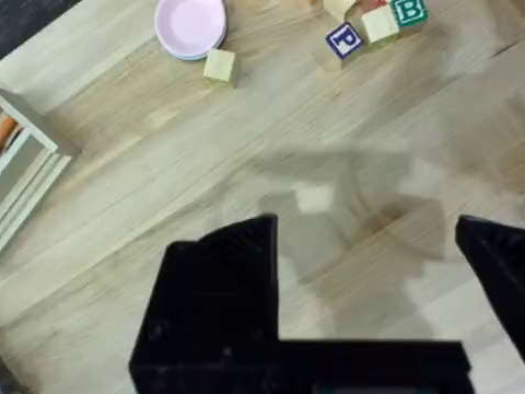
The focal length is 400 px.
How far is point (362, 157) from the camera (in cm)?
42.9
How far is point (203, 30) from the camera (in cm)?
44.7
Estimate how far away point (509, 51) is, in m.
0.41
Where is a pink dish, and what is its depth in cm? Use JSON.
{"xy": [189, 20], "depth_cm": 44.9}
